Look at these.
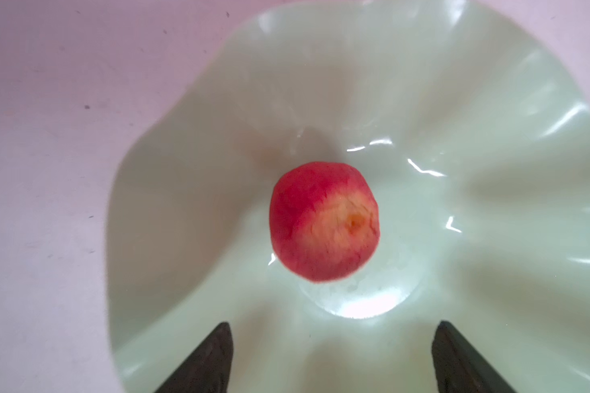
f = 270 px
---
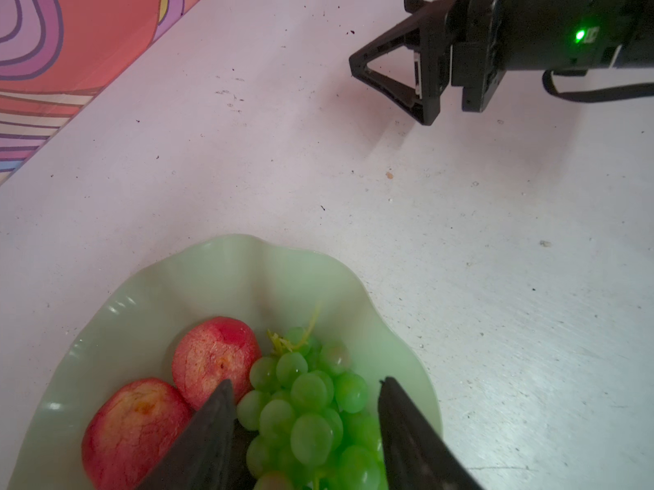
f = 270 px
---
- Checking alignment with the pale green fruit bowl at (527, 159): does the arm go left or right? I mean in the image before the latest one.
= right
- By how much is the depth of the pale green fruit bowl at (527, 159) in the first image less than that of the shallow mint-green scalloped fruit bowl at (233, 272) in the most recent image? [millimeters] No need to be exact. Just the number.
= 63
